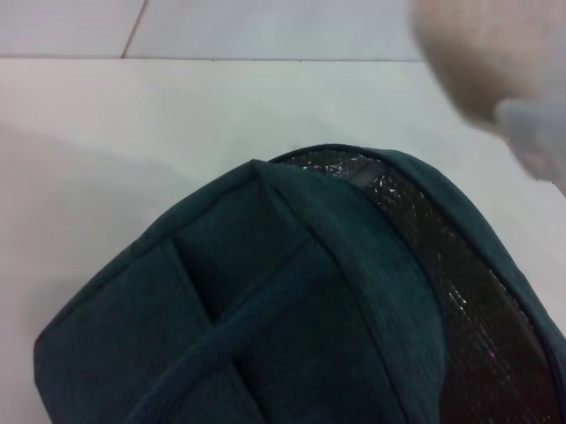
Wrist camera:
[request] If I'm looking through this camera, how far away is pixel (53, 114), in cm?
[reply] It's 38.9 centimeters away.
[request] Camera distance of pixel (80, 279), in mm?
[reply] The camera is 326 millimeters from pixel (80, 279).
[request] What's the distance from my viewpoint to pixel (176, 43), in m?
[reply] It's about 0.483 meters away.
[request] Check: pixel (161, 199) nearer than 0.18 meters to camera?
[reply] No
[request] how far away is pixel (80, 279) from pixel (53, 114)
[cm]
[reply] The distance is about 13.4 centimeters.
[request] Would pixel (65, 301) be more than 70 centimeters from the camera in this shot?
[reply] No
